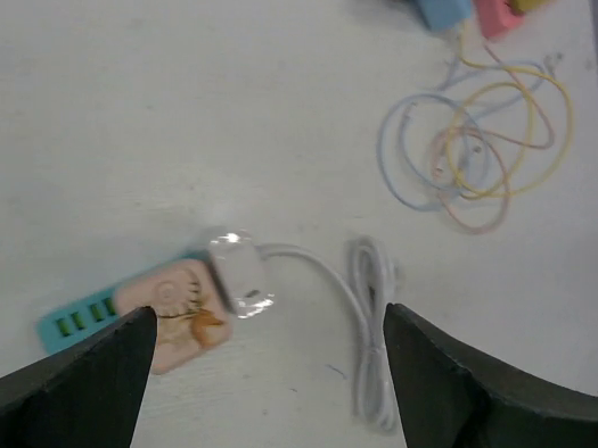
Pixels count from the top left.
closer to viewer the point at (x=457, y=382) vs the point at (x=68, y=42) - The point at (x=457, y=382).
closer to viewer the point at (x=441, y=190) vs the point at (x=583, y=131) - The point at (x=441, y=190).
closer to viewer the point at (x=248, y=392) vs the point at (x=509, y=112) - The point at (x=248, y=392).
